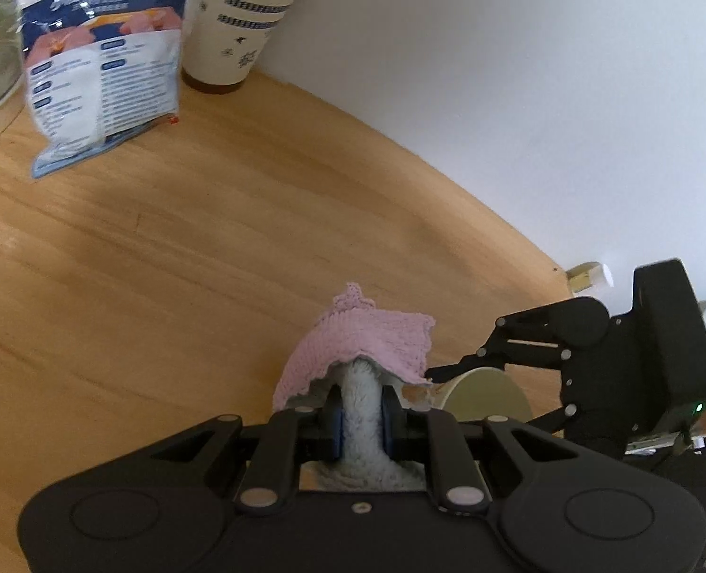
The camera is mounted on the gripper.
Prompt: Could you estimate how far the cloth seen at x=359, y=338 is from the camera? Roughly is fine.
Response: I'd estimate 13 centimetres.

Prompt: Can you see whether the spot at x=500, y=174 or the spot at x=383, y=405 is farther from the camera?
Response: That's the spot at x=500, y=174.

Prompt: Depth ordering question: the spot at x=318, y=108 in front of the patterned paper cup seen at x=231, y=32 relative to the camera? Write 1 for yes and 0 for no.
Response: 0

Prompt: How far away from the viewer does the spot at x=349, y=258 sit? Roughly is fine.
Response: It's about 28 centimetres away.

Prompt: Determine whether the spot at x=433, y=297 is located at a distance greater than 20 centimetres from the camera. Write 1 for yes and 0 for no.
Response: 1

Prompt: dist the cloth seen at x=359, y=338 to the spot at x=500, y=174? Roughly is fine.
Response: Close to 35 centimetres.

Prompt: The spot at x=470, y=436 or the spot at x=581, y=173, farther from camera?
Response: The spot at x=581, y=173 is the farther one.

